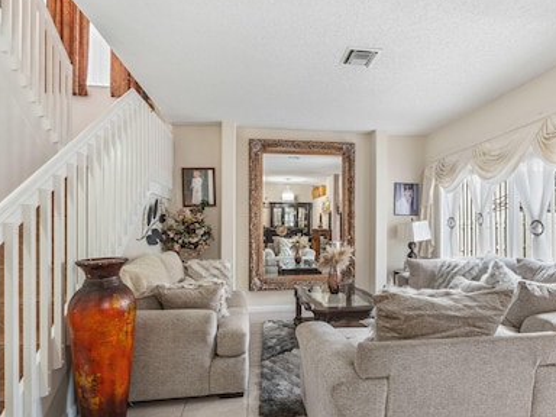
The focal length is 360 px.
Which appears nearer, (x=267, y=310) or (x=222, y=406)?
(x=222, y=406)

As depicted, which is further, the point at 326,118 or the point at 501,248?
the point at 326,118

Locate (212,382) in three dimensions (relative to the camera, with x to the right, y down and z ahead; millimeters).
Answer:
(-445, 1224, 2448)

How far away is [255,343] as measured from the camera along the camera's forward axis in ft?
11.9

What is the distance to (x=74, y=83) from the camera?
4565mm

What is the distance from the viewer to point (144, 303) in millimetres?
2536

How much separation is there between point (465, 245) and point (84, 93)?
201 inches

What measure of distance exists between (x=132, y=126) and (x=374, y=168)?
3261mm

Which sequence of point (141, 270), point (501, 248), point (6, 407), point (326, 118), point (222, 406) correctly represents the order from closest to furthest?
point (6, 407) < point (222, 406) < point (141, 270) < point (501, 248) < point (326, 118)

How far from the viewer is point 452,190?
4807mm

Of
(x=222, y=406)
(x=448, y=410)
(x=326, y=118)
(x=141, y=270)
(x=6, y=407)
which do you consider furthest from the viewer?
(x=326, y=118)

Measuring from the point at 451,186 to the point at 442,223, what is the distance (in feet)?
2.03

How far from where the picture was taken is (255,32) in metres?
2.82

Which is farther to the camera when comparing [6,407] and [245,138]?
[245,138]

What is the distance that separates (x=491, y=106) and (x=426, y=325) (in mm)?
3591

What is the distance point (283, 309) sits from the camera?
16.9 ft

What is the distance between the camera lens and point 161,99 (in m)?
4.33

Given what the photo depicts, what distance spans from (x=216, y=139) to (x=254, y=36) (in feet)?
8.35

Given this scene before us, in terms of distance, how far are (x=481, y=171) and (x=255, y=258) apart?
3.12 m

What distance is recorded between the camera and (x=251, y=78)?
12.0 ft

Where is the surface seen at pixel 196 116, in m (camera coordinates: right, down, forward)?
(-1.02, -1.16, 4.93)

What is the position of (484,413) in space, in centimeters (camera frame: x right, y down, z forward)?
(87, 86, 136)

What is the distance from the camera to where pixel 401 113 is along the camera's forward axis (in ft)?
14.8
